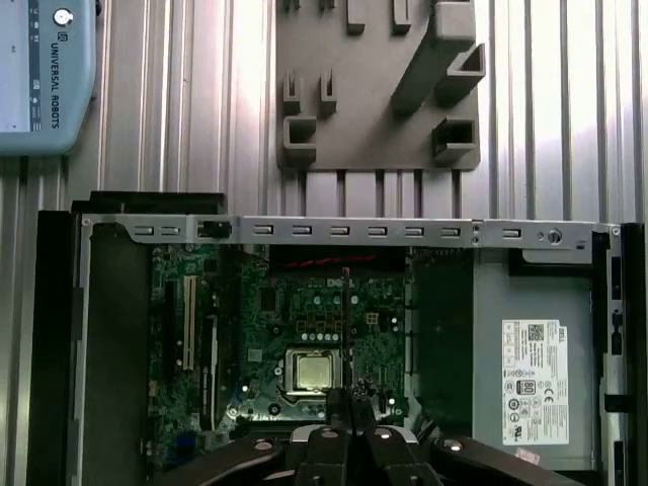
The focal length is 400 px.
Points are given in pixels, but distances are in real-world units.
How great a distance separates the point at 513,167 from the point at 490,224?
214mm

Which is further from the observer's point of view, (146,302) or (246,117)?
(246,117)

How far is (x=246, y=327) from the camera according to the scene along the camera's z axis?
0.385 metres

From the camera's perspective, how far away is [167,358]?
374 mm

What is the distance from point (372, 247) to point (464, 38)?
15.9cm

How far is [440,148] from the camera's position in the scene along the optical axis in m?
0.393

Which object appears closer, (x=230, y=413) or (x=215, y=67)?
(x=230, y=413)

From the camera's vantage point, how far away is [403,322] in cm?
39.1

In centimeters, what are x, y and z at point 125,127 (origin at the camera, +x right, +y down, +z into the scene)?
(-19.9, -12.2, 40.1)

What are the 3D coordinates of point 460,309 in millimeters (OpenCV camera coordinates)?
(93, 41, 272)

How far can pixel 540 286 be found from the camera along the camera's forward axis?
252 mm

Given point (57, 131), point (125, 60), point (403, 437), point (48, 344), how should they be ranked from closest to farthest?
1. point (403, 437)
2. point (48, 344)
3. point (57, 131)
4. point (125, 60)

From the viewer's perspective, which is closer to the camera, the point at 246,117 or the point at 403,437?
the point at 403,437

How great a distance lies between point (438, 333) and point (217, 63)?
33.7cm

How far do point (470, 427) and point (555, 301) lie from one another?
0.096 m

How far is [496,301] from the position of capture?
0.251 m

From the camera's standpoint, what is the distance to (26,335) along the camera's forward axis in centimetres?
38.6

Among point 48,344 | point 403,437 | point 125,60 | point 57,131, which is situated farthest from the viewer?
point 125,60

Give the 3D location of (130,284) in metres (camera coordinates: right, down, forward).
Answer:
(-0.162, 0.030, 0.336)

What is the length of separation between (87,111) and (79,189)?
7.9cm

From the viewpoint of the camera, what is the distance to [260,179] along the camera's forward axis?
40.4 cm

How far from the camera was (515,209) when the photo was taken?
1.357 ft

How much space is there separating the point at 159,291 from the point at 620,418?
14.53 inches
